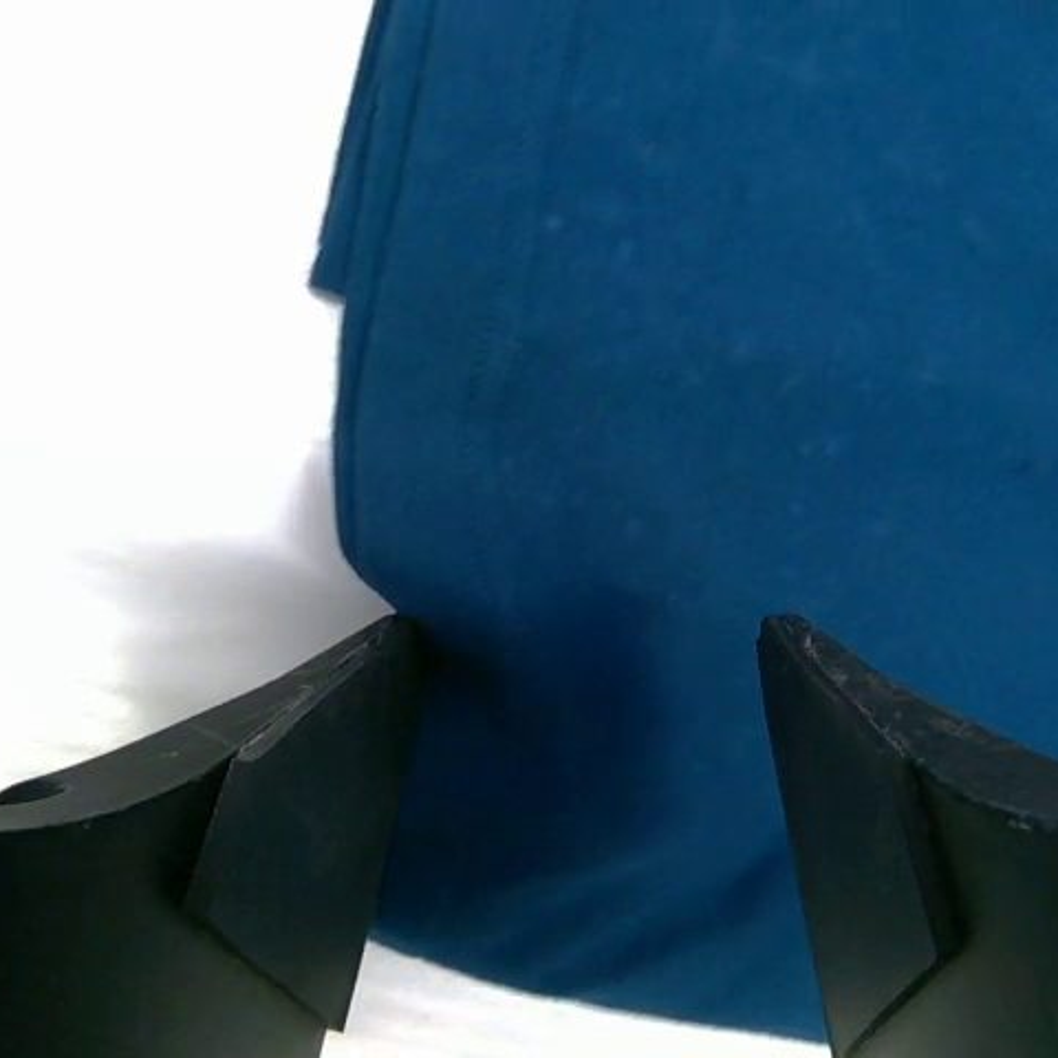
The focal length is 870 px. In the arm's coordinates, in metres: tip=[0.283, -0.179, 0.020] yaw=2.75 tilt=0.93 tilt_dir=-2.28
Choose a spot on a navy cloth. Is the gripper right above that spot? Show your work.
Navy cloth: pixel (887, 320)
Spot straight below the gripper: (563, 628)
Gap right in the image ≈ 0.070 m
Gap up in the image ≈ 0.061 m
Image right, in the arm's axes = (cos(yaw), sin(yaw)) = (cos(2.75), sin(2.75)) = (-0.924, 0.382)
Image up, in the arm's axes = (-sin(yaw), cos(yaw)) = (-0.382, -0.924)
Move = gap right * image right + gap up * image up = 0.070 * (-0.924, 0.382) + 0.061 * (-0.382, -0.924) = (-0.088, -0.030) m
Target = tip + move = (0.283, -0.179) + (-0.088, -0.030) = (0.195, -0.209) m
Length of the move = sqrt((-0.088)^2 + (-0.030)^2) = 0.093 m
Lined up (within 0.02 m)? 0.093 >= 0.02, so no
